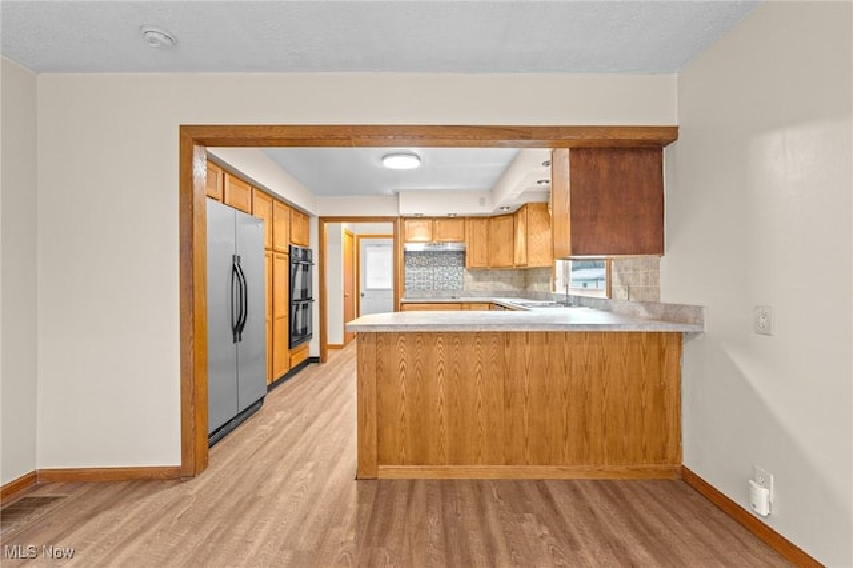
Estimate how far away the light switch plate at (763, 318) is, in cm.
192.1
